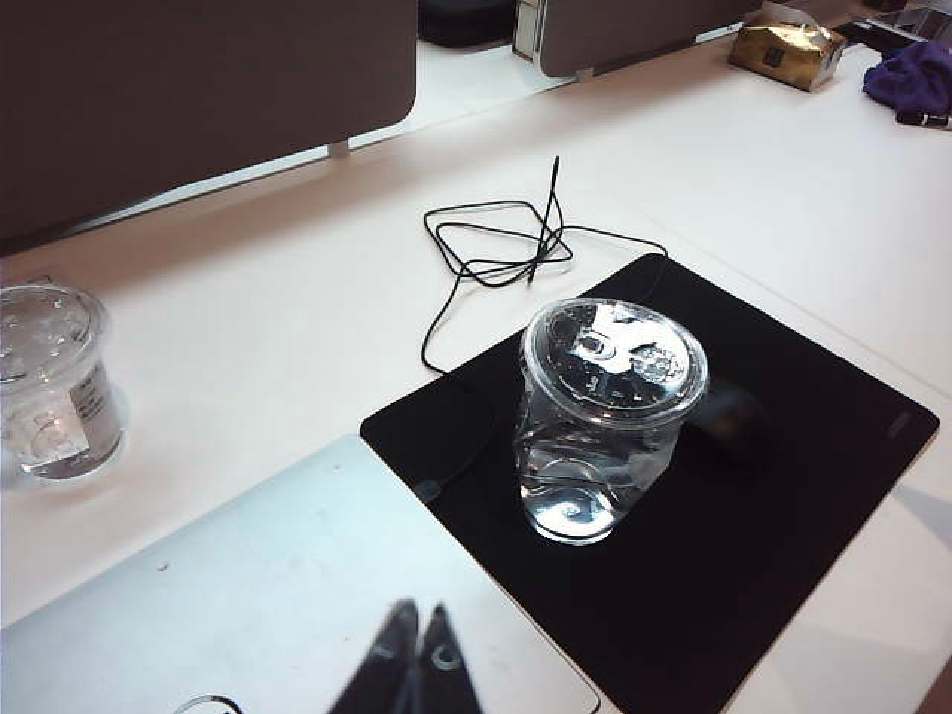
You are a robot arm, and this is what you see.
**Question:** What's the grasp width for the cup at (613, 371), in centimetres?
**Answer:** 8.7 centimetres

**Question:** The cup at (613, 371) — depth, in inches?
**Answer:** 13.6 inches

